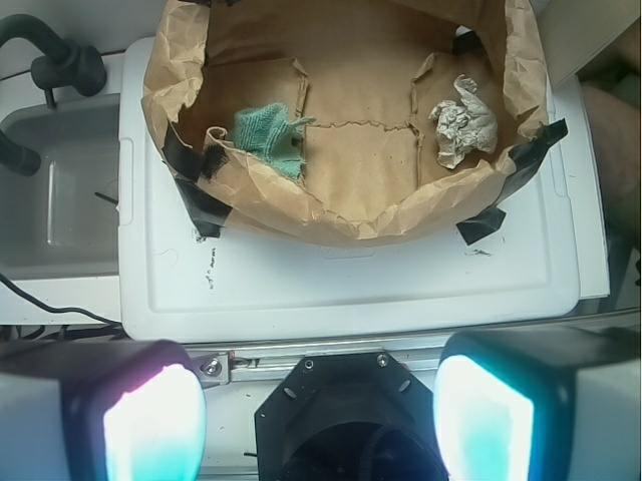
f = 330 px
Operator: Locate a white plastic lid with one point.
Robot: (341, 286)
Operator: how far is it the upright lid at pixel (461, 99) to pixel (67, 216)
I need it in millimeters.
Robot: I can't spot any upright lid.
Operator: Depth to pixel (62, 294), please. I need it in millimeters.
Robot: Its depth is about 307 mm.
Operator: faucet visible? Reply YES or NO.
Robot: YES
